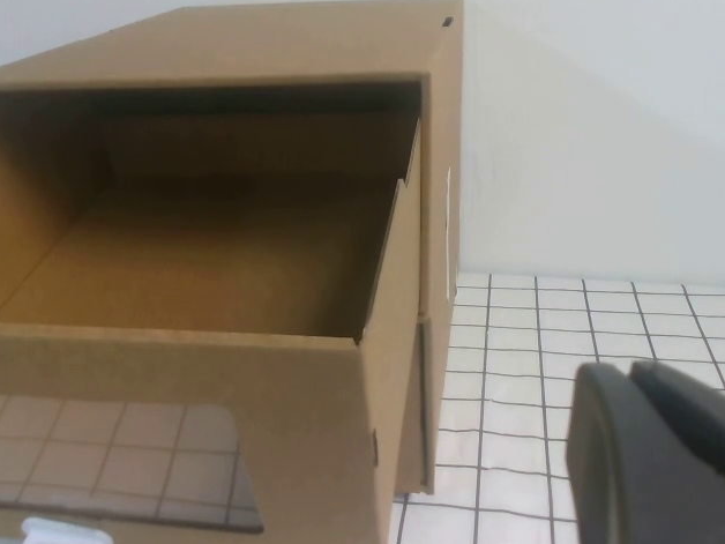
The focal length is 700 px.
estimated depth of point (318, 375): 23 cm
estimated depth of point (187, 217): 52 cm
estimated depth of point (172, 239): 50 cm
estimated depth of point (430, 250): 38 cm
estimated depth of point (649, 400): 10 cm
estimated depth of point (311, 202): 53 cm
